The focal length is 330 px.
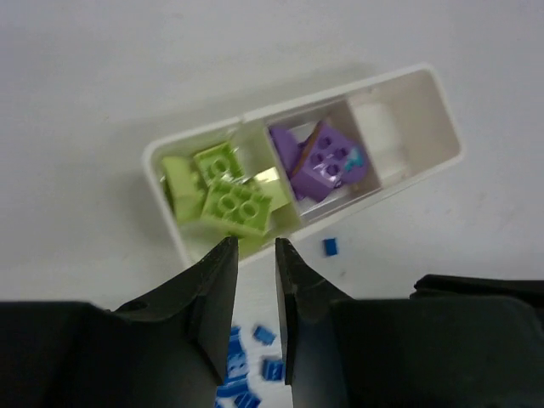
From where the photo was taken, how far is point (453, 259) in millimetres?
371

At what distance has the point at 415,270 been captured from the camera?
13.78 inches

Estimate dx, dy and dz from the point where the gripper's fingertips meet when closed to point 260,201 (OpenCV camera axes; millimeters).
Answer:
(-4, -21, 100)

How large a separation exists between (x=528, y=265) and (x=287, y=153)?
360 mm

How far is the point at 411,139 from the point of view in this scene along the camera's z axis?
0.350m

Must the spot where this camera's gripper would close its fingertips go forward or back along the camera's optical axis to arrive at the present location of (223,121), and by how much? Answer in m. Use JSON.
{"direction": "forward", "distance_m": 0.082}

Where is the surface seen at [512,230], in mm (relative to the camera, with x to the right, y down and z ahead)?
(298, 27, 412)

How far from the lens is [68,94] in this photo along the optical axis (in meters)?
0.253

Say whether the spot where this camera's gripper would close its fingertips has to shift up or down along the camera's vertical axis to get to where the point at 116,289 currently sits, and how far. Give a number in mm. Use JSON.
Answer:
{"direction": "down", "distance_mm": 44}

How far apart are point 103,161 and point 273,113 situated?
0.447 feet

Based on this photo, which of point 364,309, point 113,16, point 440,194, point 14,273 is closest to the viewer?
point 364,309

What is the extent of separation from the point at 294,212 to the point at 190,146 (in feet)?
0.307

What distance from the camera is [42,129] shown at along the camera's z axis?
243 millimetres

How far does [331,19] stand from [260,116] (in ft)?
0.618

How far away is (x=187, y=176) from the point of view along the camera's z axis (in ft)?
0.760

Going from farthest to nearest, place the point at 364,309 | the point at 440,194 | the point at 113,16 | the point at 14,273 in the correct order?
the point at 440,194 > the point at 113,16 > the point at 14,273 > the point at 364,309

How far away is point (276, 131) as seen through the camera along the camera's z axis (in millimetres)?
269

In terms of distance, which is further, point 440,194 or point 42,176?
point 440,194

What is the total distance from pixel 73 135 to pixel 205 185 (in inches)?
4.29

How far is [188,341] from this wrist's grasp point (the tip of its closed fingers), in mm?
87

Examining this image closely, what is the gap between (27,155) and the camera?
0.238 metres

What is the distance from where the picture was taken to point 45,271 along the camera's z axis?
0.767ft

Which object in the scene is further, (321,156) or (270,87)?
(270,87)

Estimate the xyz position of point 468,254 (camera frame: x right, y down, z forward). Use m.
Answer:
(0.225, 0.053, 0.380)

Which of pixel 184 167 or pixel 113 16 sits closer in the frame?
pixel 184 167

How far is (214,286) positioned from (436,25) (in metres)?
0.459

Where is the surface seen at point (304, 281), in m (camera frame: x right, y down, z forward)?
(0.009, 0.020, 0.093)
